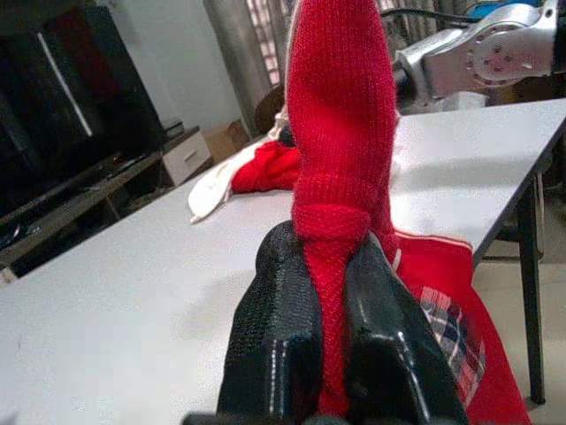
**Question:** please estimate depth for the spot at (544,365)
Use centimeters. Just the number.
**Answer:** 88.9

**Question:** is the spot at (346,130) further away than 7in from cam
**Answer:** No

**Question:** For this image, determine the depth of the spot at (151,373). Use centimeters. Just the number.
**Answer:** 34.8

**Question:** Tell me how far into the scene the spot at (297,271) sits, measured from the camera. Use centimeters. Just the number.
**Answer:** 6.8

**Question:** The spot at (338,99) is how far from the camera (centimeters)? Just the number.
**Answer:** 7.5

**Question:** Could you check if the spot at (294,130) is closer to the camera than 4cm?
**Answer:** No

